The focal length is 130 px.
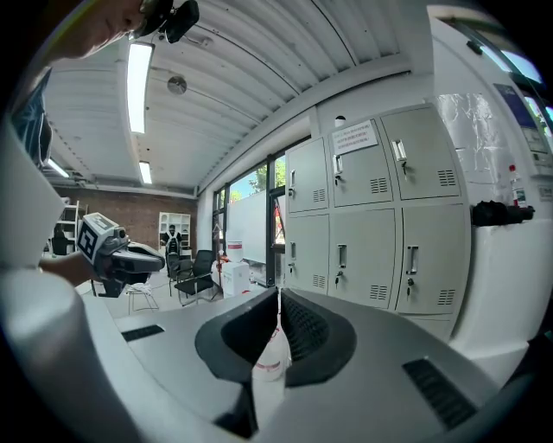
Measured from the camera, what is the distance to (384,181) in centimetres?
45.9

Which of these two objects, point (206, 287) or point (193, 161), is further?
point (193, 161)

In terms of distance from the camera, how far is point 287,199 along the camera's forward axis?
0.85 metres

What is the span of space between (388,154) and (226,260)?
3.07 metres

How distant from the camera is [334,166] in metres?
0.62

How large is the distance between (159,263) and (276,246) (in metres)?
1.81

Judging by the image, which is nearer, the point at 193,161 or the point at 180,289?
the point at 180,289

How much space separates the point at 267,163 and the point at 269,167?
95 millimetres

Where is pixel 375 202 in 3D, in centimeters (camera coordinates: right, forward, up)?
(42.1, 49.0, 8.8)

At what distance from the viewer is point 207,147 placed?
2.32 m

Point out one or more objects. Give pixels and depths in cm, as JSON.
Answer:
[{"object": "lockers", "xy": [371, 226], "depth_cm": 49.5}]

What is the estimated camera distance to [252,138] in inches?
75.59

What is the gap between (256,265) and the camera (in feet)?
7.82

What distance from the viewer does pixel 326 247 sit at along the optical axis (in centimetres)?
64.0

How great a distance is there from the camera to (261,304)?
0.259 feet

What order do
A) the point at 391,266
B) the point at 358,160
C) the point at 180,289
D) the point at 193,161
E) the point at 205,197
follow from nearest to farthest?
the point at 391,266 < the point at 358,160 < the point at 180,289 < the point at 193,161 < the point at 205,197

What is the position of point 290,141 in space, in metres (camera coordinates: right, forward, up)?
(0.187, 1.797, 1.241)

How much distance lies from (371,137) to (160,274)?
5332 mm
